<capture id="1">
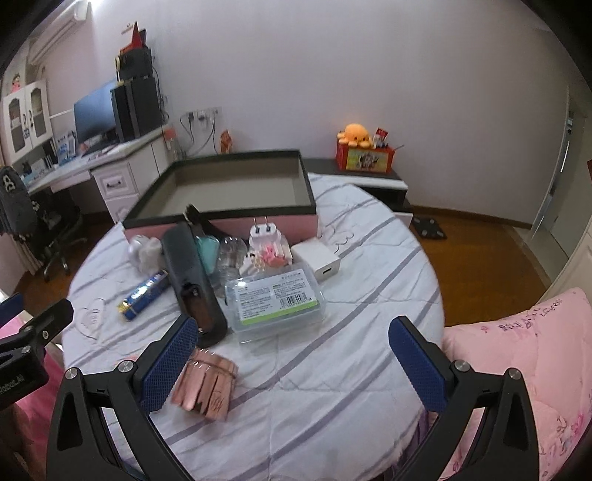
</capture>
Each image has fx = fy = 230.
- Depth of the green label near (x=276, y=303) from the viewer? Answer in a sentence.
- The estimated depth of the green label near (x=276, y=303) from the camera is 205 millimeters.
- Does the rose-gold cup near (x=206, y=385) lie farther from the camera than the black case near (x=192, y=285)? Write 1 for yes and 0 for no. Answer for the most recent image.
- 0
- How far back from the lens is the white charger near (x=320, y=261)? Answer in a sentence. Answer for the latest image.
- The photo places the white charger near (x=320, y=261) at a depth of 261 millimeters.
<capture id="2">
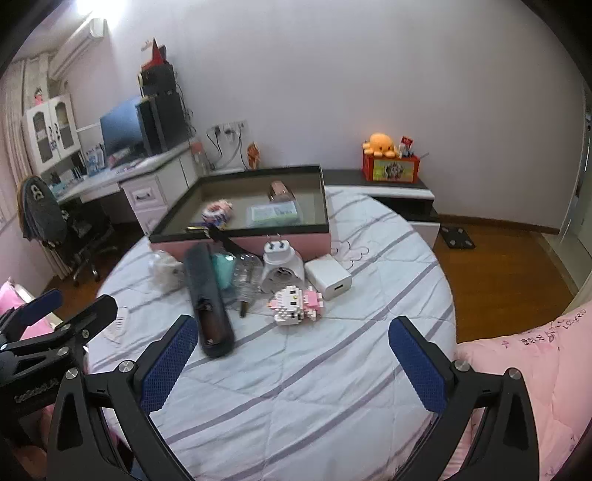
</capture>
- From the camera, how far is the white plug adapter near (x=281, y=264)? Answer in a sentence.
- Measured from the camera, the white plug adapter near (x=281, y=264) is 266 millimeters away.
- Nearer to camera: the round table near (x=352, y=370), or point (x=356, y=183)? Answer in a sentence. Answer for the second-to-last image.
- Of the round table near (x=352, y=370) and point (x=356, y=183), nearest the camera position is the round table near (x=352, y=370).
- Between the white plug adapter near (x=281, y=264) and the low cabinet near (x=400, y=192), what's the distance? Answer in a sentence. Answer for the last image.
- The distance of the white plug adapter near (x=281, y=264) from the low cabinet near (x=400, y=192) is about 1127 millimeters.
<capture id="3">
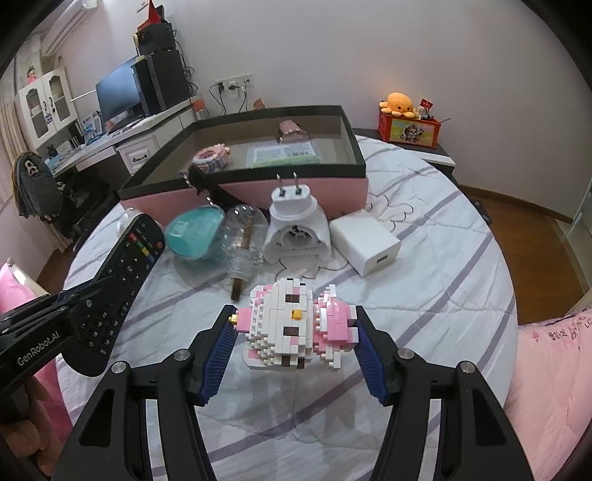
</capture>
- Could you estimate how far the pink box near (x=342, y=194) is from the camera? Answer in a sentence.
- The pink box near (x=342, y=194) has a depth from the camera of 198 millimeters.
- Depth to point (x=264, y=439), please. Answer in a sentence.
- Relative to the camera, point (x=264, y=439) sits at a depth of 102 millimeters.
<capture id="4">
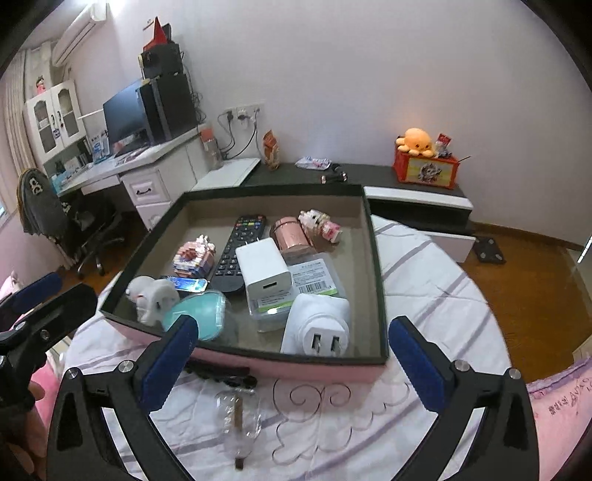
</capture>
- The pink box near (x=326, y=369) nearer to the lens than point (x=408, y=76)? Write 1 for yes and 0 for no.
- 1
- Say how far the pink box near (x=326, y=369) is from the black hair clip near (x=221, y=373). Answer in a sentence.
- In the real scene, the pink box near (x=326, y=369) and the black hair clip near (x=221, y=373) are separated by 88 millimeters, point to point.
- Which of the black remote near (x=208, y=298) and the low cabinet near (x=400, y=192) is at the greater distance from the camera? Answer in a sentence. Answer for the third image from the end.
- Of the black remote near (x=208, y=298) and the low cabinet near (x=400, y=192), the more distant from the viewpoint is the low cabinet.
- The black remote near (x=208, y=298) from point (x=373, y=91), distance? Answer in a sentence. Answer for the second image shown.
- The distance separating the black remote near (x=208, y=298) and point (x=373, y=91) is roughly 1453 millimeters.
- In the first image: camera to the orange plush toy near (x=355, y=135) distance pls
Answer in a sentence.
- The range from the camera to the orange plush toy near (x=355, y=135) is 1135 millimeters.
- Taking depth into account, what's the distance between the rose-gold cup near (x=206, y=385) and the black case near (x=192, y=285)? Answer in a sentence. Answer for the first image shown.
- A string stretched from the rose-gold cup near (x=206, y=385) to the black case near (x=192, y=285) would measure 109 millimeters.
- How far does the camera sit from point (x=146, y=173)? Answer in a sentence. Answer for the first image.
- The distance from the camera to point (x=146, y=173) is 1053 millimeters.
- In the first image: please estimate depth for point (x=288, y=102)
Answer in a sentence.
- In camera coordinates, point (x=288, y=102) has a depth of 1184 millimeters.
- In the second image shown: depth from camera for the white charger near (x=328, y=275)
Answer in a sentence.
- The z-distance from the camera to the white charger near (x=328, y=275) is 269 millimeters.
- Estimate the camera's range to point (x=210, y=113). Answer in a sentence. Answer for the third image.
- The distance between the camera and point (x=210, y=113) comes out to 1233 millimeters.
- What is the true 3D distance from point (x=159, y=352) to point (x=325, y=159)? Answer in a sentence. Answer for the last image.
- As the crow flies, point (x=159, y=352) to point (x=325, y=159) is 1351 millimeters.
